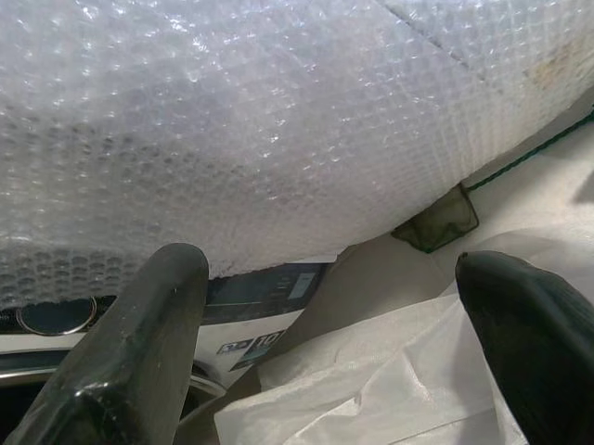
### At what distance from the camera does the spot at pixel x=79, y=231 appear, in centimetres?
18

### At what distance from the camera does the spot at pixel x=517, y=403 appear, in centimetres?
8

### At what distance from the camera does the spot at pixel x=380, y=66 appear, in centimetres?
17

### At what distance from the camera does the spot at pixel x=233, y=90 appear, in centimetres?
15

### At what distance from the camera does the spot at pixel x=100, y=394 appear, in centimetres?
5

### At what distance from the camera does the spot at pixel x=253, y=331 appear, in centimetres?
44

